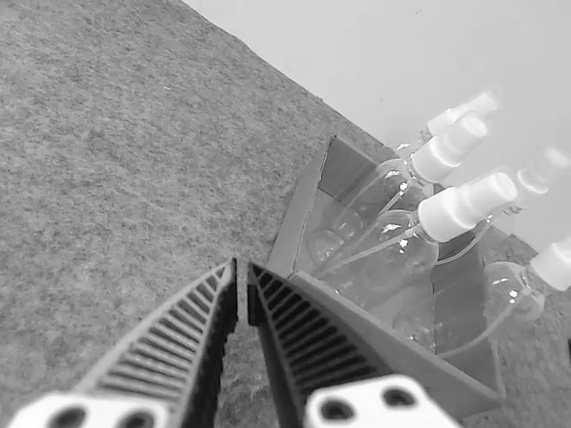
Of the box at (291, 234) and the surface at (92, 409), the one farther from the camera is the box at (291, 234).
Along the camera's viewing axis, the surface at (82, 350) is 18cm out.
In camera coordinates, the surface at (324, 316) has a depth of 10cm.
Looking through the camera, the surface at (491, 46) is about 38cm away.
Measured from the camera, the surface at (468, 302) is 29cm away.
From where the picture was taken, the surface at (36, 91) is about 24cm away.
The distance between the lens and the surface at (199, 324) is 10cm.
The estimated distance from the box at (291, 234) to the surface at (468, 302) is 15cm.
